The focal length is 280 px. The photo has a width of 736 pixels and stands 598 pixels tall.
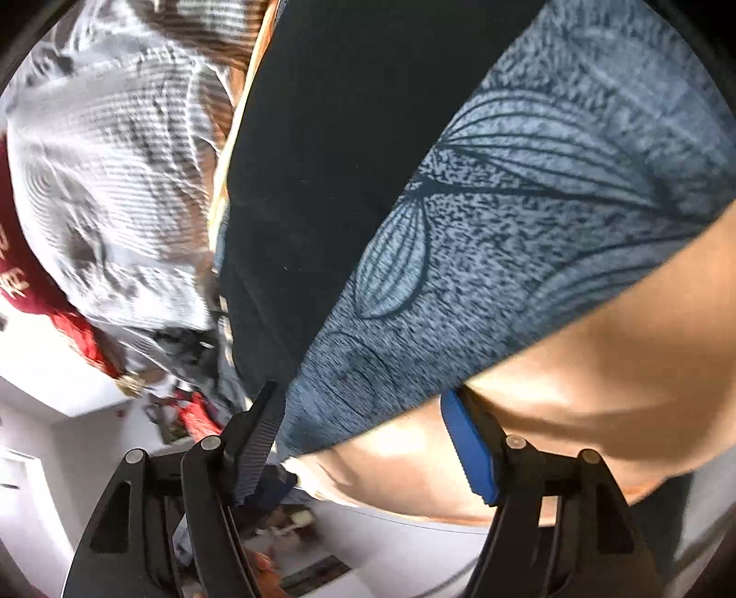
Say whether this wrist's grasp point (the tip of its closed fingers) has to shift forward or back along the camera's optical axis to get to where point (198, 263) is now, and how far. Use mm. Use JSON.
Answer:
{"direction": "forward", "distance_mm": 359}

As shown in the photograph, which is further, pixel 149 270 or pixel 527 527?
pixel 149 270

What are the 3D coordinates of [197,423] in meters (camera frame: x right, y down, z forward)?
(-0.843, 0.554, 1.168)

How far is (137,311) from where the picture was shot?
575 millimetres

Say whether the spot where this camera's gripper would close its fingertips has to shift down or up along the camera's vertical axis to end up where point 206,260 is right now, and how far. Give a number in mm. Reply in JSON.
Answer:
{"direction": "up", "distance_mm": 142}

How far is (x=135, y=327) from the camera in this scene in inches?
25.01

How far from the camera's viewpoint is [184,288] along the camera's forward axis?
52.9cm

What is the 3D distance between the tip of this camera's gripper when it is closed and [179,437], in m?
3.355

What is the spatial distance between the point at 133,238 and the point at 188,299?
0.210 meters

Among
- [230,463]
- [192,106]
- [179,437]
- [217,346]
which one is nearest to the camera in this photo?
[230,463]

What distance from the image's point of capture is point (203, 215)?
39.3 cm

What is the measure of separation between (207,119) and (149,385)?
117.4 cm

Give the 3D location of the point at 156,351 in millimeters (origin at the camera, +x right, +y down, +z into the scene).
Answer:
(-677, 124, 736)

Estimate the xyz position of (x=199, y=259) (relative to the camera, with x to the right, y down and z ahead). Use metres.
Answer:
(-0.323, -0.106, 0.481)

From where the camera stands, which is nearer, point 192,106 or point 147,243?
point 192,106

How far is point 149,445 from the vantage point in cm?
222.6

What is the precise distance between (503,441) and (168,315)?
77.0 centimetres

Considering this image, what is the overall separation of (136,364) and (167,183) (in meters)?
0.887

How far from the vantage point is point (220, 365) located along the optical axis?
701mm

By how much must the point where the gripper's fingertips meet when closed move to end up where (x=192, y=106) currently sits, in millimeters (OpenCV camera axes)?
(-216, -295, 101)

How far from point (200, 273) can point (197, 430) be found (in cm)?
111.3

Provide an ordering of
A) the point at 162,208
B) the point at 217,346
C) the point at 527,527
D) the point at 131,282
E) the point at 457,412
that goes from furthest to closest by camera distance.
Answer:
1. the point at 217,346
2. the point at 131,282
3. the point at 162,208
4. the point at 457,412
5. the point at 527,527

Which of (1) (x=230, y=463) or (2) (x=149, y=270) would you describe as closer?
(1) (x=230, y=463)

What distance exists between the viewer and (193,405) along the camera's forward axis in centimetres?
114.2

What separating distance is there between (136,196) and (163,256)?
0.476 ft

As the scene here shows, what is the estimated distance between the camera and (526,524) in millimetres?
39

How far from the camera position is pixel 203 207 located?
0.379 m
